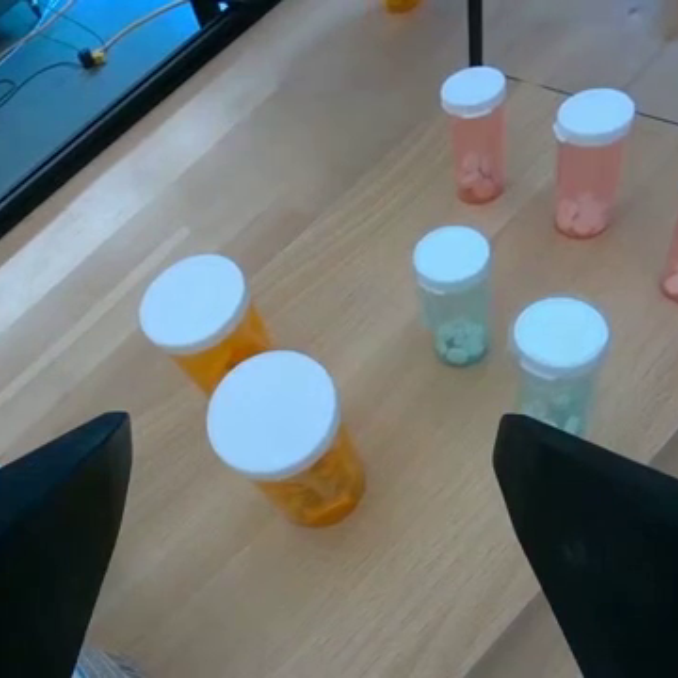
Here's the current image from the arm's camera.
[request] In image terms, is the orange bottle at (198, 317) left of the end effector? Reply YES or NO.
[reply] YES
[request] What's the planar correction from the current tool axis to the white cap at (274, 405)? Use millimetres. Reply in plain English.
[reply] Aligning the claw with the white cap at (274, 405) in the gripper frame takes 5 millimetres to the left and 31 millimetres down.
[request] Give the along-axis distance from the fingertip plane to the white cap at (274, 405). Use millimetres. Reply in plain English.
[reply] Moving straight along its axis, the tool tip reaches the level of the white cap at (274, 405) after 84 millimetres.
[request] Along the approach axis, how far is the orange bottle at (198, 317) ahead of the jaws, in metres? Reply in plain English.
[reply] Projected onto the approach axis, the distance from the fingertips to the orange bottle at (198, 317) comes to 0.126 metres.
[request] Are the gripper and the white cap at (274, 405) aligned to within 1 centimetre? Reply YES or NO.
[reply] NO
